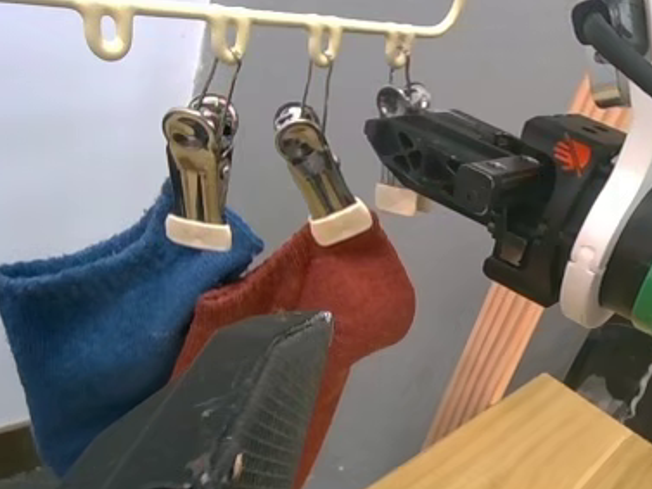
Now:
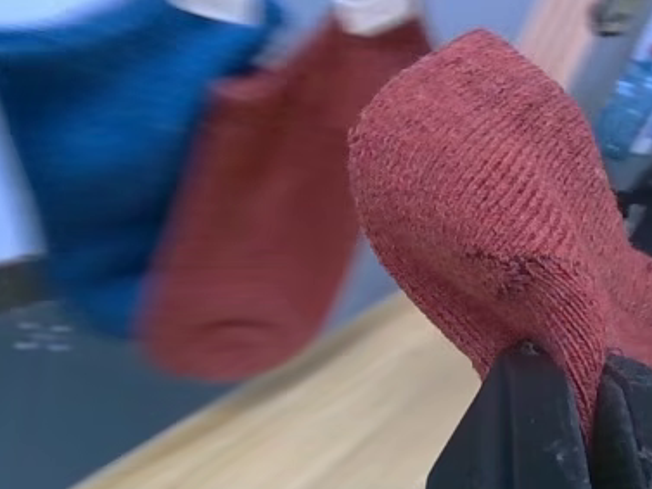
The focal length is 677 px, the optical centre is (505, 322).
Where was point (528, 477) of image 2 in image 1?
on the gripper
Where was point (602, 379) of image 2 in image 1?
on the gripper
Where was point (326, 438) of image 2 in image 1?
out of view
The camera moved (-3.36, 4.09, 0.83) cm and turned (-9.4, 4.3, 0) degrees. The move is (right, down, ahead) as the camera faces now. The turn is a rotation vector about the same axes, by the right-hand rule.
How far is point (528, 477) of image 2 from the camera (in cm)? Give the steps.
Same point in image 1: it moves with the camera, so can't triangulate
Depth ≈ 6.3 cm
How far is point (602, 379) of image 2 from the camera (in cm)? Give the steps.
Same point in image 1: it moves with the camera, so can't triangulate
Depth ≈ 8.3 cm
